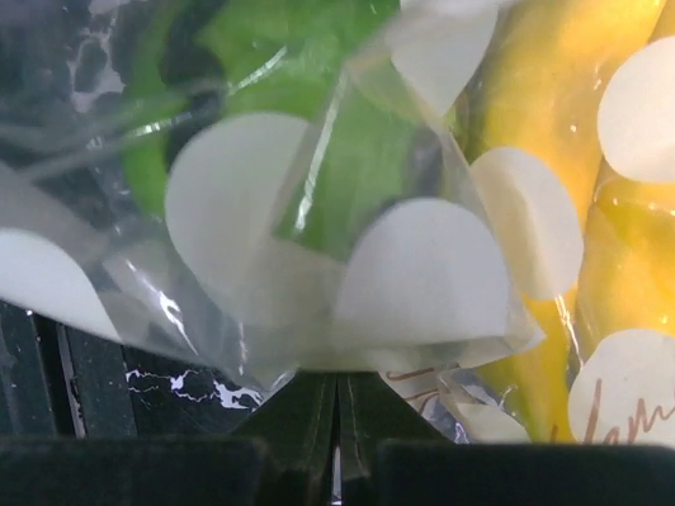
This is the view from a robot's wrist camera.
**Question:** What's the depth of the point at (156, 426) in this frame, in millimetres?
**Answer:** 207 millimeters

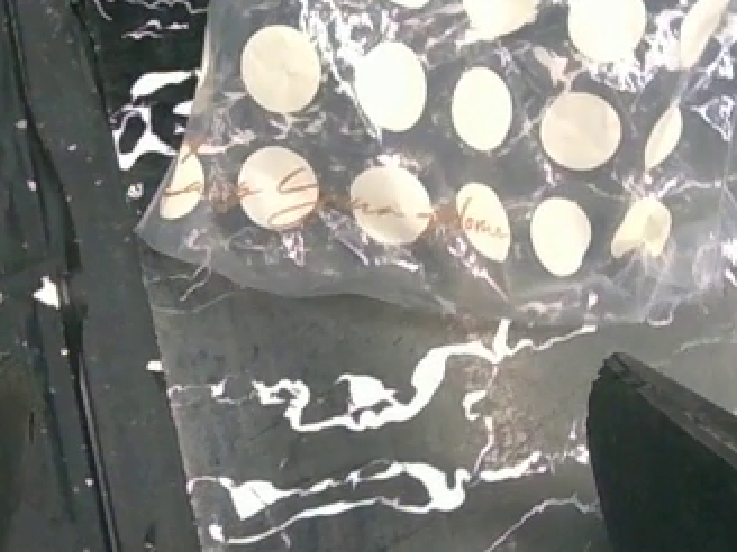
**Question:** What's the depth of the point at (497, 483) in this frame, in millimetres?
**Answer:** 401 millimeters

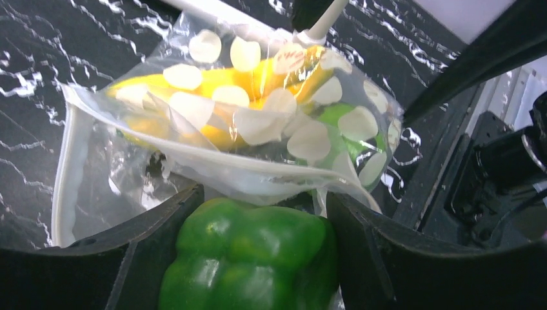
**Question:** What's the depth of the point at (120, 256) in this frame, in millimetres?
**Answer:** 65 millimeters

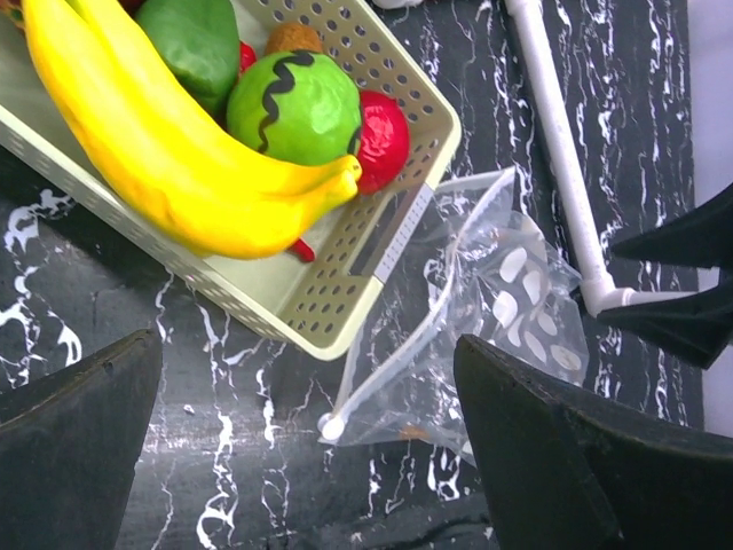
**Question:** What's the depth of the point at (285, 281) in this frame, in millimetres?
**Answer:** 365 millimeters

